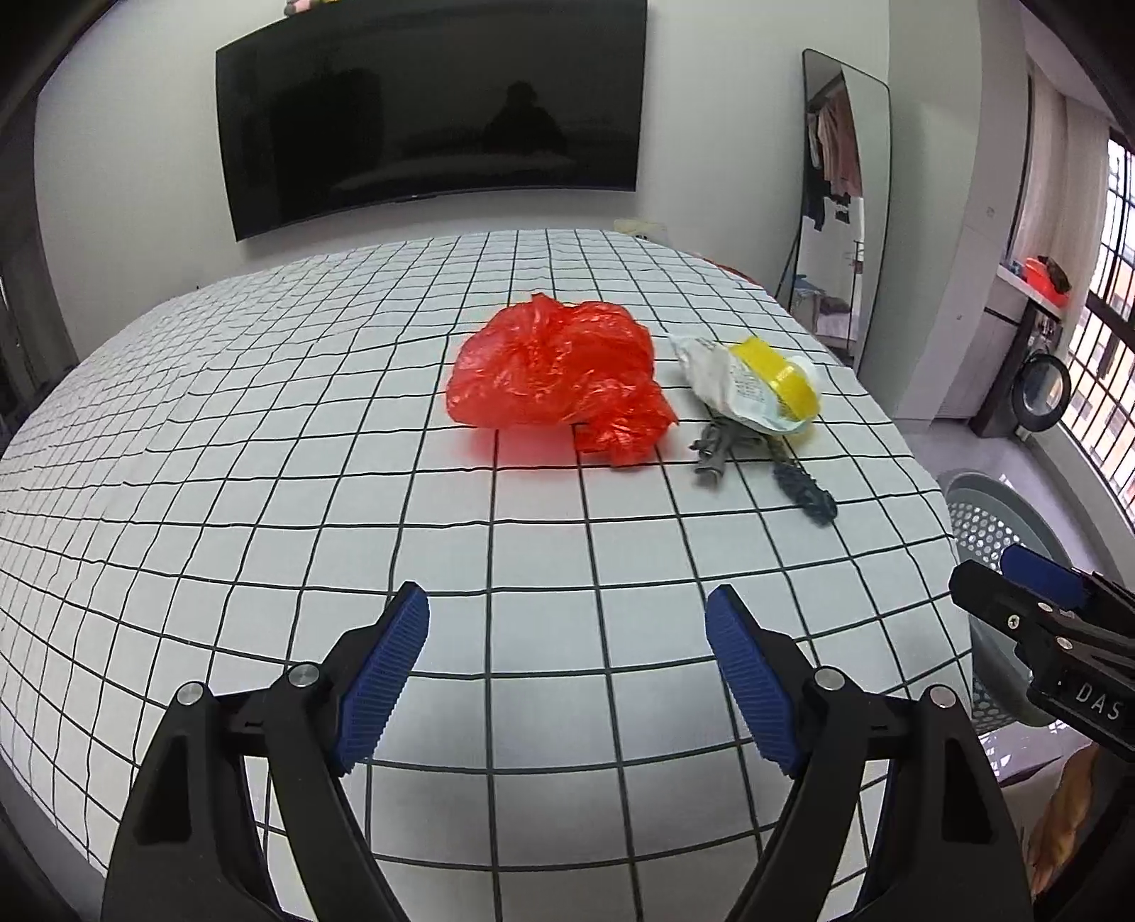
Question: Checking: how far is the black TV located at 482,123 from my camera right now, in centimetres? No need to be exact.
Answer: Roughly 96 centimetres.

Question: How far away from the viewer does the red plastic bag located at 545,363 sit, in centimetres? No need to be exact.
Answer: Close to 21 centimetres.

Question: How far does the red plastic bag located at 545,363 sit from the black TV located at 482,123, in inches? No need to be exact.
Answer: Around 50 inches, point to point.

